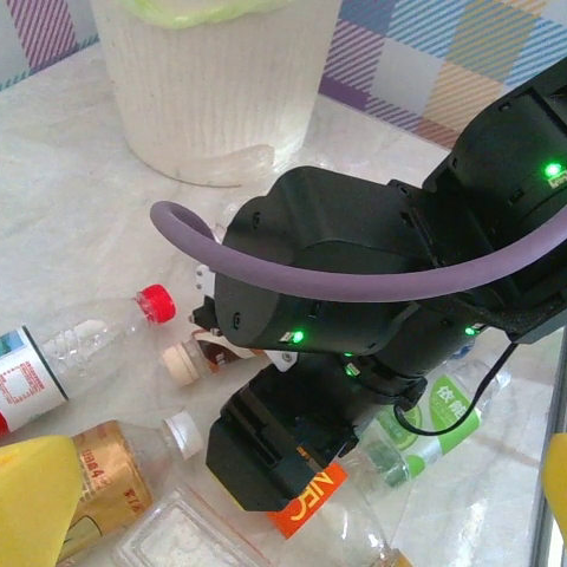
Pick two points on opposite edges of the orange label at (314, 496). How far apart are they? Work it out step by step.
Physical size ≈ 5.6 cm
Endpoints: (276, 527), (346, 472)
Size in pixels = sqrt((346 - 276)^2 + (527 - 472)^2) = 89 px
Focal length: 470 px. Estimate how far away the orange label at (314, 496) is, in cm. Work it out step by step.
Depth = focal length * physical size / size in pixels = 470 * 5.6 / 89 = 29.6 cm
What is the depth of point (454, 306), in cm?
18.2
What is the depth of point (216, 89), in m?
0.416
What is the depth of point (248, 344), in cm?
16.5
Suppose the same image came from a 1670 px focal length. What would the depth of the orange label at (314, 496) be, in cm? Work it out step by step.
Depth = focal length * physical size / size in pixels = 1670 * 5.6 / 89 = 105.1 cm
